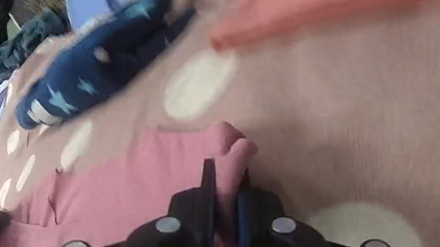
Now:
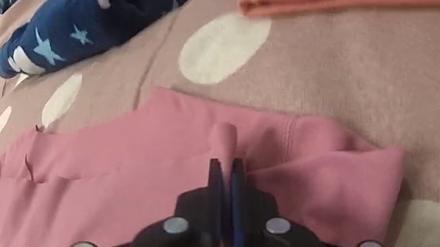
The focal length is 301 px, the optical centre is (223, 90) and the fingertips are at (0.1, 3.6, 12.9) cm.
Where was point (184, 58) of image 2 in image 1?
[168, 99]
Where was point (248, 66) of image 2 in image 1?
[219, 100]
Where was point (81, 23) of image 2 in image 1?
[85, 76]
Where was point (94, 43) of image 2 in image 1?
[99, 91]
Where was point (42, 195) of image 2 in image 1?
[64, 227]
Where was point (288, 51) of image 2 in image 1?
[253, 80]
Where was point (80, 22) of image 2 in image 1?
[84, 75]
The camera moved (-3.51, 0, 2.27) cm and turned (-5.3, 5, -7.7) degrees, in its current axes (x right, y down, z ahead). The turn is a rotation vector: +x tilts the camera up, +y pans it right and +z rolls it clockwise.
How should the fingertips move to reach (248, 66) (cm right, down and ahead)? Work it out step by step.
In image 1: (219, 100)
Lens distortion: small
Corrected for the turn = (219, 100) rotated by (5.3, -5, 7.7) degrees = (193, 70)
Shift in x = 193 - 248 = -55 px
Pixels from centre = 193 - 223 = -30 px
Depth = (focal length * move right - pixels from centre * move ahead) / shift = (301 * (-3.51) - (-30) * 2.27) / (-55) = (-1056.51 - (-68.1)) / (-55) = -988.41 / (-55) = 18.0 cm
Right of the camera = (x - centre x) * depth / focal length = (248 - 223) * 18.0 / 301 = 1.5 cm
Down from the camera = (y - centre y) * depth / focal length = (66 - 90) * 18.0 / 301 = -1.4 cm
From the fingertips = (right, down, depth) - fingertips = (1.5, -1.4, 18.0) - (0.1, 3.6, 12.9) = (1.4, -5.0, 5.1) cm
Between the fingers? no
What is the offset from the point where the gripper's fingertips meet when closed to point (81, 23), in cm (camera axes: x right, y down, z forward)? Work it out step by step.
In image 1: (85, 76)
Lens distortion: too large to triangulate
Depth by eye ≈ 28.6 cm
Right of the camera ≈ -14.9 cm
Down from the camera ≈ -7.0 cm
From the fingertips = (right, down, depth) - fingertips = (-14.9, -7.0, 28.6) - (0.1, 3.6, 12.9) = (-15.0, -10.6, 15.7) cm
Between the fingers? no
